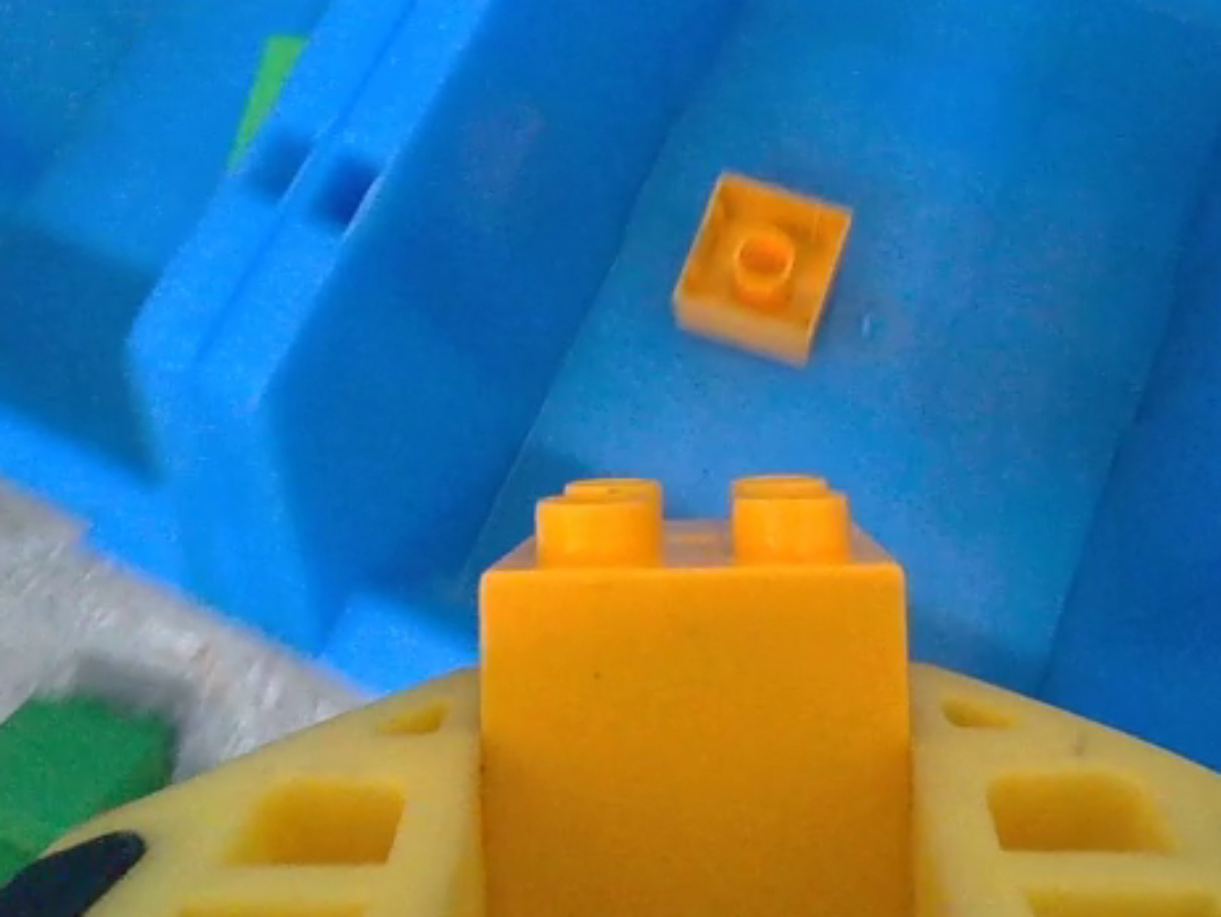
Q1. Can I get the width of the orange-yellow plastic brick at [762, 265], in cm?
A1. around 3.1 centimeters

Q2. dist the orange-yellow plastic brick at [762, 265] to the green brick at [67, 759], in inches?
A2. around 7.1 inches

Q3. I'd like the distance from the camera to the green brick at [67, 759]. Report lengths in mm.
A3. around 211 millimeters

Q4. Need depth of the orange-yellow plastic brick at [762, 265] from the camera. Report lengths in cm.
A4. around 23.6 centimeters

